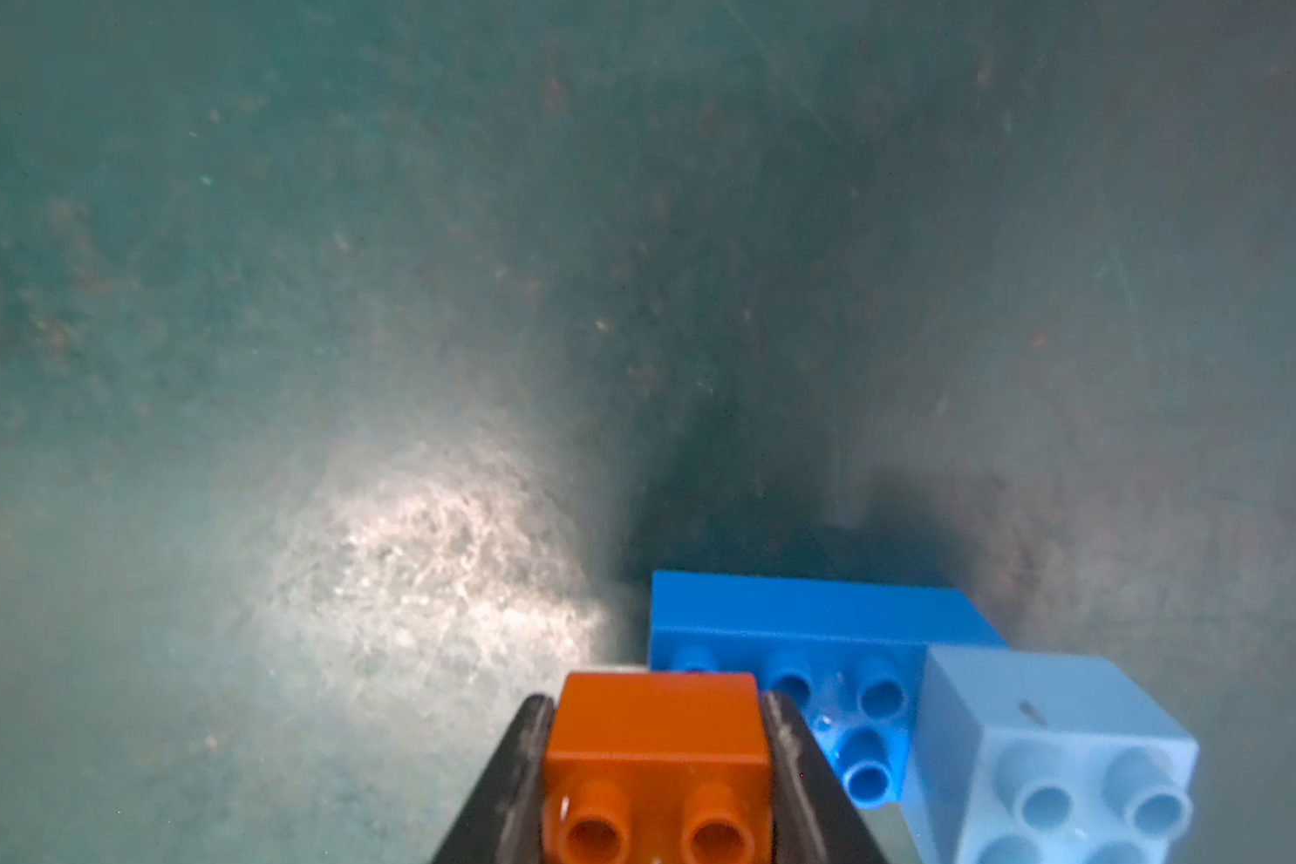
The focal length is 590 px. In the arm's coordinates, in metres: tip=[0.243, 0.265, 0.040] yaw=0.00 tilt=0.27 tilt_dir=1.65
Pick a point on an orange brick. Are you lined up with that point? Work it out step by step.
Orange brick: at (655, 767)
Spot straight below the gripper: (637, 737)
Error right in the image: about 0.003 m
Error up in the image: about 0.012 m (measured in the arm's xy plane; from this camera angle, the point appears below the landing spot)
Image right, in the arm's axes = (cos(yaw), sin(yaw)) = (cos(0.00), sin(0.00)) = (1.000, 0.000)
Image up, in the arm's axes = (-sin(yaw), cos(yaw)) = (0.000, 1.000)
Move = error right * image right + error up * image up = 0.003 * (1.000, 0.000) + 0.012 * (0.000, 1.000) = (0.003, 0.012) m
New position = tip + move = (0.243, 0.265) + (0.003, 0.012) = (0.246, 0.277) m
Distance to move = sqrt(0.003^2 + 0.012^2) = 0.012 m
Lined up (within 0.02 m)? 0.012 < 0.02, so yes
